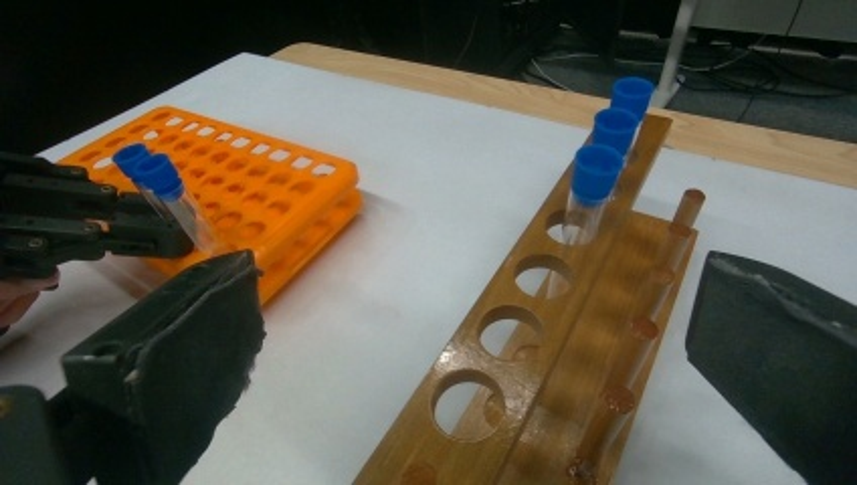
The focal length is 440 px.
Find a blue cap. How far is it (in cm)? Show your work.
Position in the image: (597, 170)
Edges: (590, 206), (601, 146)
Apparent span = sqrt((601 - 590)^2 + (206 - 146)^2) = 61 px
True span: about 2.1 cm
Distance from the camera = focal length * true span / apparent span = 440 * 2.1 / 61 = 15.1 cm
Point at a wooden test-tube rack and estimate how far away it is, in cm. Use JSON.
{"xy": [540, 433], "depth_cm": 19.7}
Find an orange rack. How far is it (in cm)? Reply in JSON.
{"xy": [275, 192], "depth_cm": 29.2}
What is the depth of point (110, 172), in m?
0.336
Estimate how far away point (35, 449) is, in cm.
4.7
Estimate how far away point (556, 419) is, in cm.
20.0
